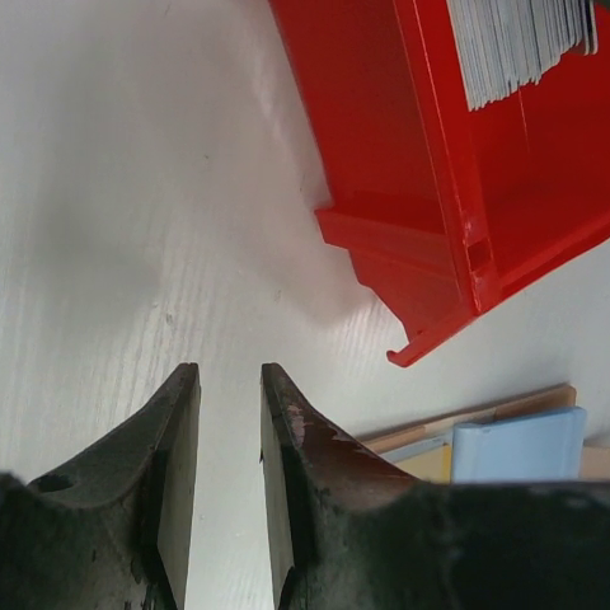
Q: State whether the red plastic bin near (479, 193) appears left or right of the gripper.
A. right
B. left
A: A. right
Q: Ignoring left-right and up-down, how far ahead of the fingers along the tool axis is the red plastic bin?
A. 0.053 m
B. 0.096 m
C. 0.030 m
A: C. 0.030 m
